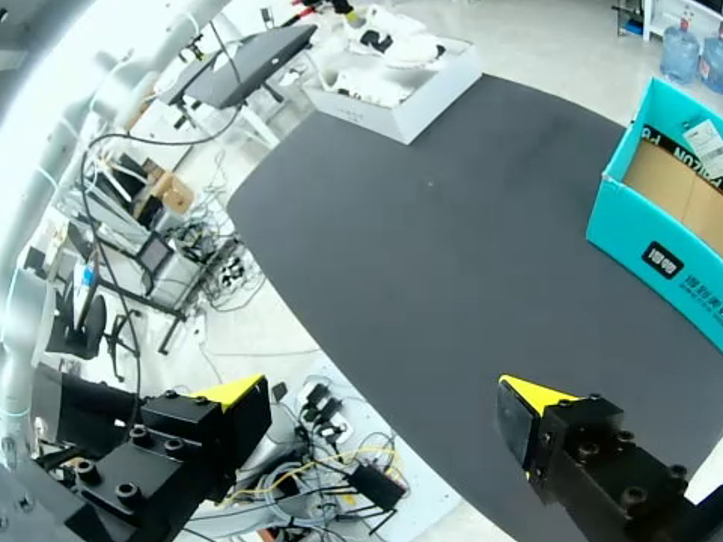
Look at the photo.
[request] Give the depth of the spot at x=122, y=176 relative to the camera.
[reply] 3.32 m
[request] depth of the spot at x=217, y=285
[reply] 1.94 m
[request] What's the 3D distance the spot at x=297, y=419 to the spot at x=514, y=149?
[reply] 1.21 m
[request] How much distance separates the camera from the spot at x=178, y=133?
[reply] 3.05 m
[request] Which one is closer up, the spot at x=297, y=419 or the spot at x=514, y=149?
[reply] the spot at x=514, y=149
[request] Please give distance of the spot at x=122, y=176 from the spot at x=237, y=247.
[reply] 3.02 m
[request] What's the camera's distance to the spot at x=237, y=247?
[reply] 2.00 m
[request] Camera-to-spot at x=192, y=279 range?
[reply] 1.91 m
